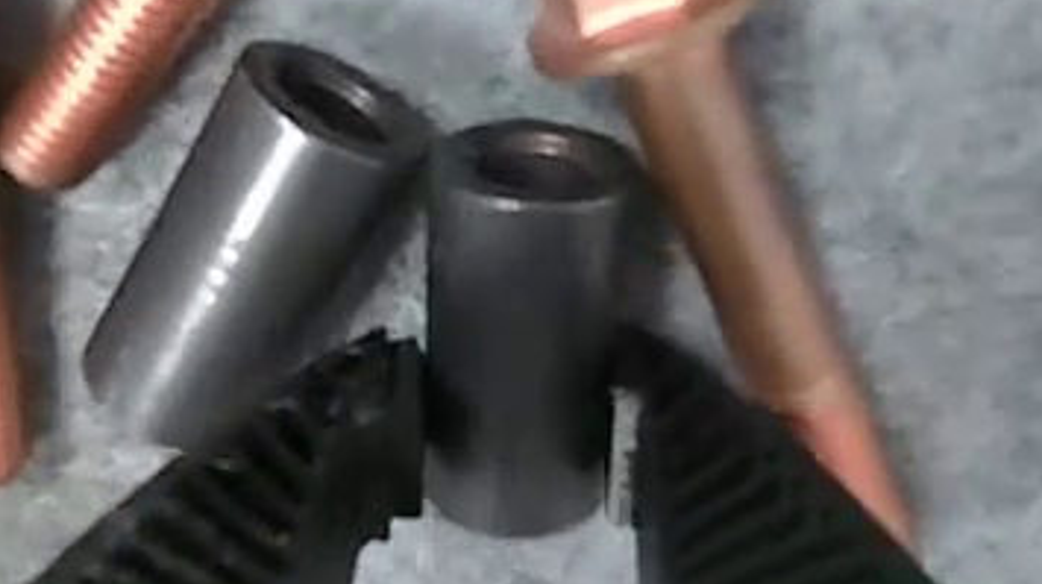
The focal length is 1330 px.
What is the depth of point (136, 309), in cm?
11.9
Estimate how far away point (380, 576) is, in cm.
14.2
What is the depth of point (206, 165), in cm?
11.3
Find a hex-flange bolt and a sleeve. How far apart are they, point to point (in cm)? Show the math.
Hex-flange bolt: at (688, 145), depth ≈ 11.0 cm
Sleeve: at (526, 280), depth ≈ 11.1 cm
Gap in the image plane ≈ 1.7 cm
Depth gap = 11.1 − 11.0 = 0.1 cm
Total distance = √(gap in the image plane² + depth gap²) = √(1.7² + 0.1²) = 1.7 cm
